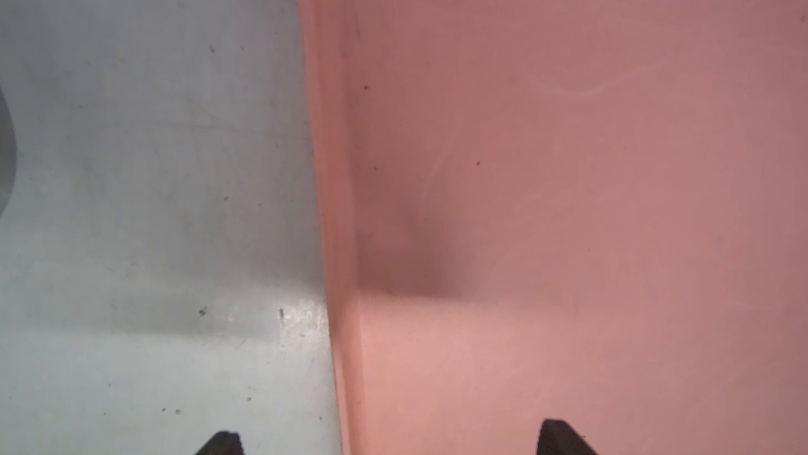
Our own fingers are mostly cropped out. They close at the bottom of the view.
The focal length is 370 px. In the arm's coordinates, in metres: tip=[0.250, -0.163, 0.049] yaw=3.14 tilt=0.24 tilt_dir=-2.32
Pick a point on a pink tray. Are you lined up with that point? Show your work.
Pink tray: pixel (597, 80)
Going straight down, the gripper lands at: (348, 359)
Error right in the image ≈ 0.075 m
Error up in the image ≈ 0.082 m
Image right, in the arm's axes = (cos(yaw), sin(yaw)) = (cos(3.14), sin(3.14)) = (-1.000, 0.002)
Image up, in the arm's axes = (-sin(yaw), cos(yaw)) = (-0.002, -1.000)
Move = error right × image right + error up × image up = 0.075 × (-1.000, 0.002) + 0.082 × (-0.002, -1.000) = (-0.075, -0.082) m
New position = tip + move = (0.250, -0.163) + (-0.075, -0.082) = (0.175, -0.245) m
Distance to move = √((-0.075)² + (-0.082)²) = 0.111 m
Lined up (within 0.02 m)? 0.111 ≥ 0.02, so no
